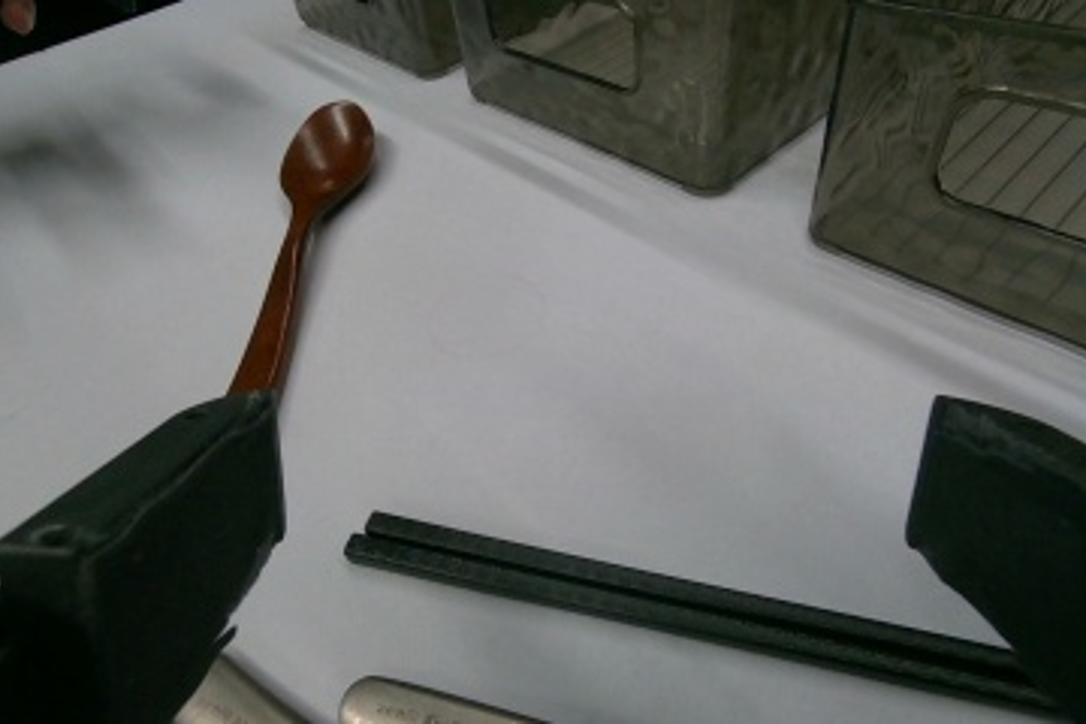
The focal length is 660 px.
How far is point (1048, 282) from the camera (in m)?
0.166
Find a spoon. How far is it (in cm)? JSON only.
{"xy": [327, 167], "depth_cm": 26.9}
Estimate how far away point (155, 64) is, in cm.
42.9
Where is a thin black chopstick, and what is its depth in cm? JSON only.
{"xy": [888, 653], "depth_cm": 13.0}
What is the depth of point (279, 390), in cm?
20.3
